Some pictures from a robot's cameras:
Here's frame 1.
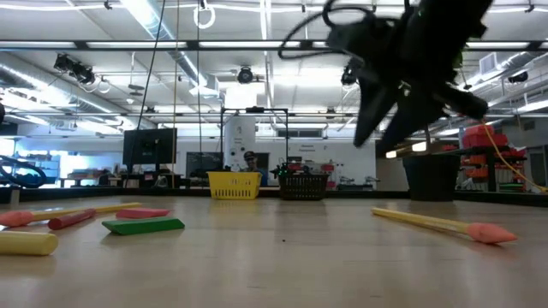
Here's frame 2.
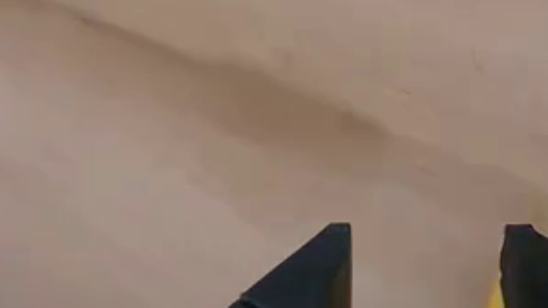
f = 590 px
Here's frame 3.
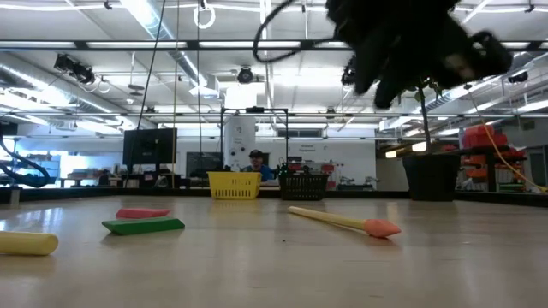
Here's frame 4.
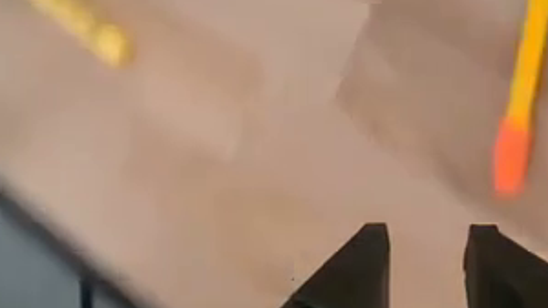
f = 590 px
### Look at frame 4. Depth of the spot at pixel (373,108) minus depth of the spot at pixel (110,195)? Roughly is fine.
About -10 centimeters

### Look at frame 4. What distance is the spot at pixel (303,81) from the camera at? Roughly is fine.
About 23 centimeters

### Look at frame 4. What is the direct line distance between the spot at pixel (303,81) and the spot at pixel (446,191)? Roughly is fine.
About 7 centimeters

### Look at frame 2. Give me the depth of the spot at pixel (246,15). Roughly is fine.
About 23 centimeters

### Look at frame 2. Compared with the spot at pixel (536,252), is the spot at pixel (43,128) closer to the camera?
No

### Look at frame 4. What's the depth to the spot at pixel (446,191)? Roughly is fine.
About 20 centimeters

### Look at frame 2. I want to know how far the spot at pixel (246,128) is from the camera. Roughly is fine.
About 21 centimeters

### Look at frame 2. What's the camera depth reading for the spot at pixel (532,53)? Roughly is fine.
About 18 centimeters

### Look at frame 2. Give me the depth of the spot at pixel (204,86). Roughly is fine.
About 23 centimeters

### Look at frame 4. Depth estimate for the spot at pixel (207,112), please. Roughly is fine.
About 26 centimeters

